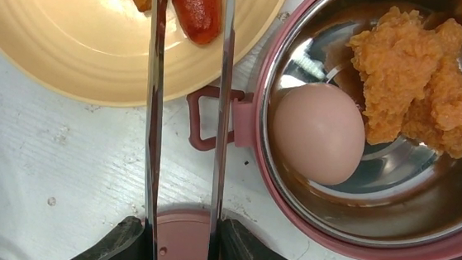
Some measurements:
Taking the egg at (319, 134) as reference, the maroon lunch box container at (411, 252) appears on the right side in the photo.
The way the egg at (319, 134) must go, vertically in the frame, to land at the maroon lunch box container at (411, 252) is down.
